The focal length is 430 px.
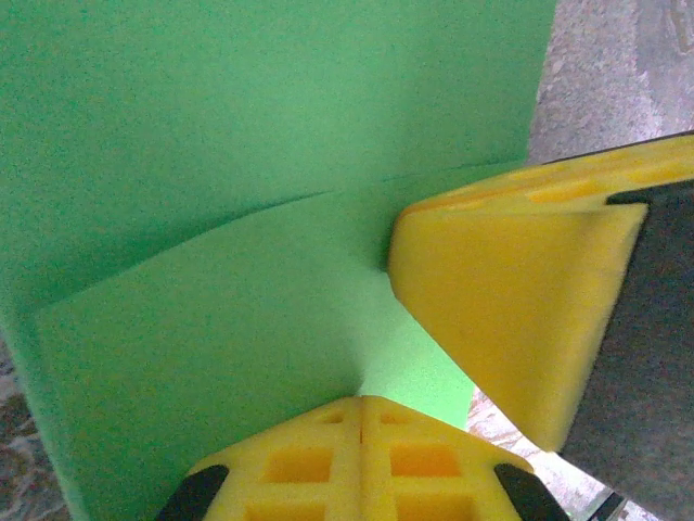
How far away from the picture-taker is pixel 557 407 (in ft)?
0.183

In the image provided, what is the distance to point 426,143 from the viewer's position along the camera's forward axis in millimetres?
75

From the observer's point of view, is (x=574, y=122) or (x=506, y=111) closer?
(x=506, y=111)

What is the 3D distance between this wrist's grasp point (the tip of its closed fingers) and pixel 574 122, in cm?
8.9

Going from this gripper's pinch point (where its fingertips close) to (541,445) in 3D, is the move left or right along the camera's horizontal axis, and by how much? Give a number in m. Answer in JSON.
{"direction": "right", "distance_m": 0.025}

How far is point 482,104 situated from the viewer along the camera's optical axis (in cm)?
8.0

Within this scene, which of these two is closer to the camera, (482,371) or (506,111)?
(482,371)

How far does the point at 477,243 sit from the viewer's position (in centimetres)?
6.2

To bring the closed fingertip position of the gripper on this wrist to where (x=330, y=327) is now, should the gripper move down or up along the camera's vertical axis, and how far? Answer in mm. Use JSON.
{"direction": "up", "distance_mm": 23}

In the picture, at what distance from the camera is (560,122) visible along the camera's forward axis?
0.102 metres

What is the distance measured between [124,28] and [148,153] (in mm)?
13

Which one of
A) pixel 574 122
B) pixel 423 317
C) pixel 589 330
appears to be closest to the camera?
pixel 589 330

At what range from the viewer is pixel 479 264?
0.062 metres

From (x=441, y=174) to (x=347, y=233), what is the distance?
23mm

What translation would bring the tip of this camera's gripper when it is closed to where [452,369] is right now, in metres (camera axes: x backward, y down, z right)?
(-0.015, -0.008, 0.024)

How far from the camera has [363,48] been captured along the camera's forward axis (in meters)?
0.061

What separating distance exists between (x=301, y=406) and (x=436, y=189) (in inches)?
1.89

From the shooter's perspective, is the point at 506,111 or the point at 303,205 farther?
the point at 506,111

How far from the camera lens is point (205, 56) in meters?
0.049

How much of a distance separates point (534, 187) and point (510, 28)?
3.1 cm

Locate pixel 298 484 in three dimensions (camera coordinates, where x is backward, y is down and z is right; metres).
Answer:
(-0.058, 0.031, -0.007)

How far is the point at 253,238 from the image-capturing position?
2.40 inches

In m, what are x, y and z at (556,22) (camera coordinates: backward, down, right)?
(-0.087, -0.049, 0.042)

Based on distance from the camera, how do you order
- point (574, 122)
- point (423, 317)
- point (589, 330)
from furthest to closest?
point (574, 122)
point (423, 317)
point (589, 330)

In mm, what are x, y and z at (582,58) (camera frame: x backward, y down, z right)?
(-97, -47, 53)

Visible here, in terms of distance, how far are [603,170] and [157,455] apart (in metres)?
0.082

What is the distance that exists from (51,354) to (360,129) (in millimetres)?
51
